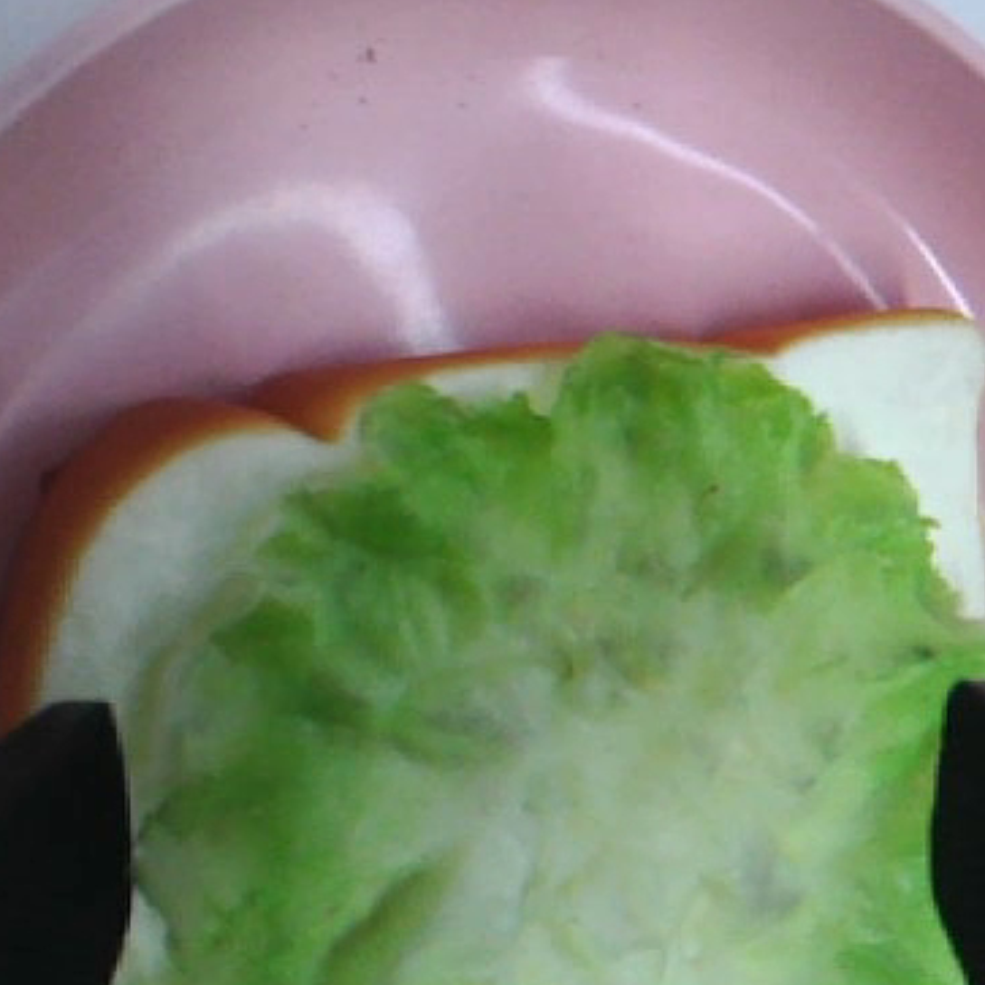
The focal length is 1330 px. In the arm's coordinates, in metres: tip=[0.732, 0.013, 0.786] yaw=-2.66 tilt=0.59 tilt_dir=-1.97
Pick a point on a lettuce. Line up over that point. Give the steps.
Lettuce: pixel (557, 793)
Spot straight below the gripper: (401, 724)
Offset right in the image ≈ 0.020 m
Offset up in the image ≈ -0.009 m
Image right, in the arm's axes = (cos(yaw), sin(yaw)) = (cos(-2.66), sin(-2.66)) = (-0.886, -0.463)
Image up, in the arm's axes = (-sin(yaw), cos(yaw)) = (0.463, -0.886)
Move = offset right × image right + offset up × image up = 0.020 × (-0.886, -0.463) + (-0.009) × (0.463, -0.886) = (-0.022, -0.001) m
Target = tip + move = (0.732, 0.013) + (-0.022, -0.001) = (0.710, 0.012) m
Length of the move = √((-0.022)² + (-0.001)²) = 0.022 m
Lined up already (within 0.02 m)? 0.022 ≥ 0.02, so no
